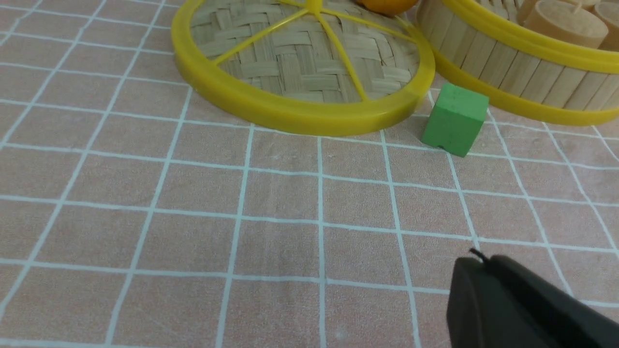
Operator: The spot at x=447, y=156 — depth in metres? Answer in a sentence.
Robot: Relative to the camera, the spot at x=447, y=156 sits at a depth of 0.323 metres.
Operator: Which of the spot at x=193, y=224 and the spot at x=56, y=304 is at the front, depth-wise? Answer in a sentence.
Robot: Of the spot at x=193, y=224 and the spot at x=56, y=304, the one in front from the camera's view is the spot at x=56, y=304.
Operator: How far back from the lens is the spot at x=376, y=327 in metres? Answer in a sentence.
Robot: Along the camera's viewing axis, the spot at x=376, y=327 is 0.223 metres out.
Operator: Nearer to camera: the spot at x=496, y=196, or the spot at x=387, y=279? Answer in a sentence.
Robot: Between the spot at x=496, y=196 and the spot at x=387, y=279, the one closer to the camera is the spot at x=387, y=279.
